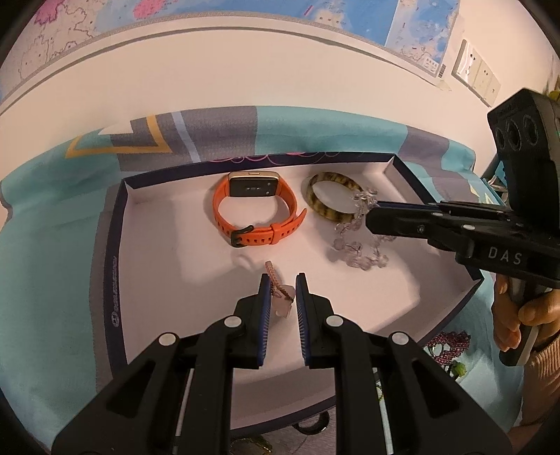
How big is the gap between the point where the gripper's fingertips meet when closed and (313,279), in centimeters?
3.0

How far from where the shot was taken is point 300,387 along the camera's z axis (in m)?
0.103

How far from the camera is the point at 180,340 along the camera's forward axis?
0.067 metres

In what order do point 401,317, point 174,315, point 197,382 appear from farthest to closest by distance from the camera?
point 401,317, point 174,315, point 197,382

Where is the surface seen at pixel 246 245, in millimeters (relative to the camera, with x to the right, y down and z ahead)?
(-26, 14, 155)

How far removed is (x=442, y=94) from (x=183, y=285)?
0.479 metres

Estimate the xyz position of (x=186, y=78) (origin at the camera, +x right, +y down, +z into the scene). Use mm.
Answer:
(-100, -154, 170)

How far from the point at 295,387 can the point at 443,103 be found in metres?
0.482

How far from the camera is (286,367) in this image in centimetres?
11.0

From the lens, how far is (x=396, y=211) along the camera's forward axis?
0.401ft

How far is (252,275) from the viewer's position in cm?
14.3

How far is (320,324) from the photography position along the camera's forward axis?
7.9cm

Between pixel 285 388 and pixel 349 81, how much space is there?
320 mm

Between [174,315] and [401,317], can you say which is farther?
[401,317]

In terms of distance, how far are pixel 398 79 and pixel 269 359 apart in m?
0.367

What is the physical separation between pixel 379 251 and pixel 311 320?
0.394 feet

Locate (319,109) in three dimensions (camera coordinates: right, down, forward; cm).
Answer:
(4.8, -14.9, 24.3)

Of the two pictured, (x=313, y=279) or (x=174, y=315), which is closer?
(x=174, y=315)

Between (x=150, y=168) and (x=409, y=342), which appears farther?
(x=150, y=168)

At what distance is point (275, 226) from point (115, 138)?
0.202 meters

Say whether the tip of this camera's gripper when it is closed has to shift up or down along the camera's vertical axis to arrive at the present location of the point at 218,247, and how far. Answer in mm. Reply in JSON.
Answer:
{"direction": "up", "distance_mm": 19}

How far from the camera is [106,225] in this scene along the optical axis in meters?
0.142

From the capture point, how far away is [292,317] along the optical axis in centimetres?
13.1

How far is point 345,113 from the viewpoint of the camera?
0.256m

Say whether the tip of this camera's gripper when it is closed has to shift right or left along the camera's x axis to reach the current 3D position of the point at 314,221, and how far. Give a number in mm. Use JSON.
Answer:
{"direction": "right", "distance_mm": 28}

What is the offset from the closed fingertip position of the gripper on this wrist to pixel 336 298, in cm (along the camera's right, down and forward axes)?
(3.9, 1.7, 1.3)

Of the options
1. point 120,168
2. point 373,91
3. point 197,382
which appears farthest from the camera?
point 373,91
